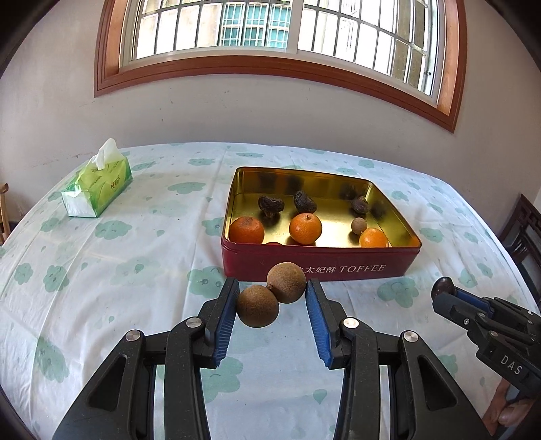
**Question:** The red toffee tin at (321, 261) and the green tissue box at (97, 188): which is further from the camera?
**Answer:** That's the green tissue box.

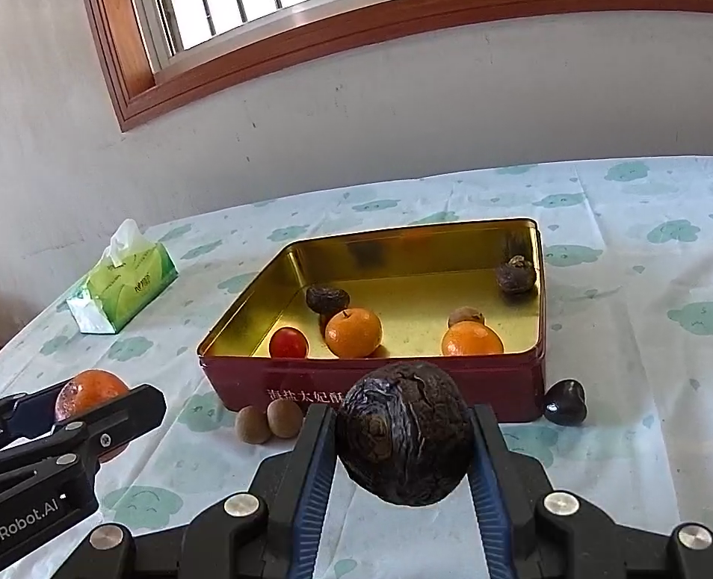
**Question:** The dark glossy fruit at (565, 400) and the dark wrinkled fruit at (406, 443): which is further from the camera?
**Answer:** That's the dark glossy fruit.

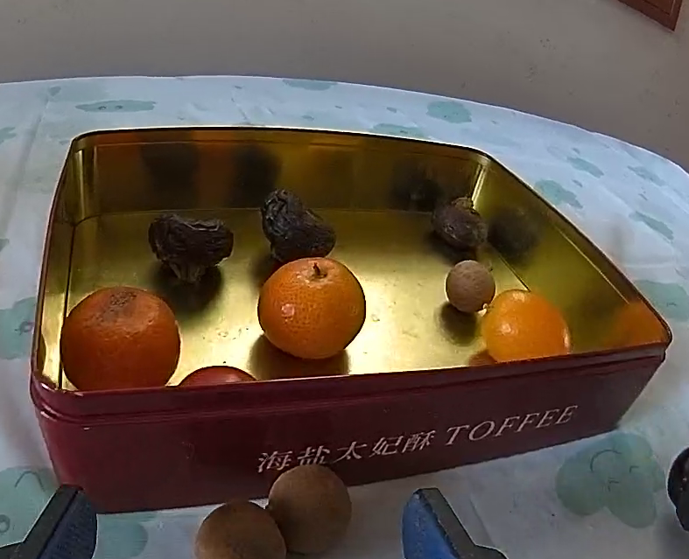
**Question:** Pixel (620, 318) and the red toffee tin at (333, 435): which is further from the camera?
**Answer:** That's pixel (620, 318).

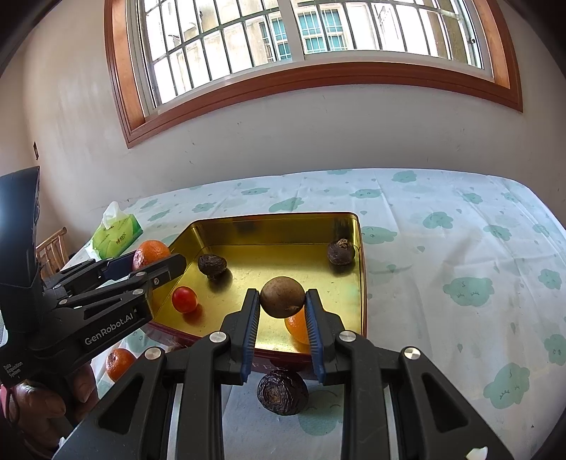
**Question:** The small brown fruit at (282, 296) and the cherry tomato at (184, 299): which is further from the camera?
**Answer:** That's the cherry tomato.

